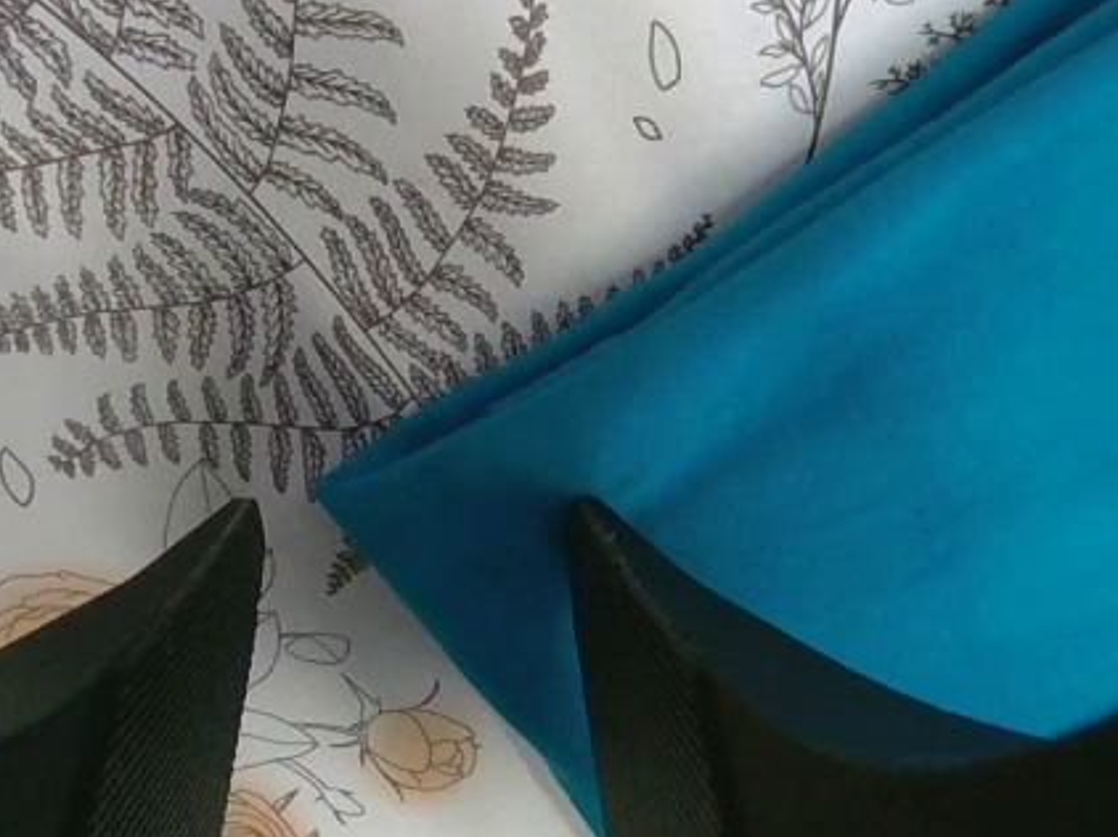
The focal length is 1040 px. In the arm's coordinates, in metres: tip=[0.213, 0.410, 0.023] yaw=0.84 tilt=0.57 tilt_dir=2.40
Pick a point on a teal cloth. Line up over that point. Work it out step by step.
Teal cloth: at (941, 414)
Spot straight below the gripper: (412, 521)
Gap right in the image ≈ 0.068 m
Gap up in the image ≈ 0.020 m
Image right, in the arm's axes = (cos(yaw), sin(yaw)) = (cos(0.84), sin(0.84)) = (0.667, 0.745)
Image up, in the arm's axes = (-sin(yaw), cos(yaw)) = (-0.745, 0.667)
Move = gap right * image right + gap up * image up = 0.068 * (0.667, 0.745) + 0.020 * (-0.745, 0.667) = (0.030, 0.064) m
New position = tip + move = (0.213, 0.410) + (0.030, 0.064) = (0.243, 0.474) m
Distance to move = sqrt(0.030^2 + 0.064^2) = 0.071 m
Lined up before the move (within 0.02 m)? 0.071 >= 0.02, so no
